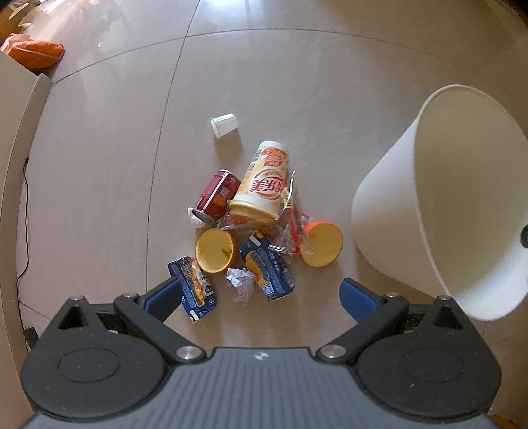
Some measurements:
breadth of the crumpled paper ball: 43 millimeters
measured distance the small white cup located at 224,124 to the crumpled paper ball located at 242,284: 283 millimeters
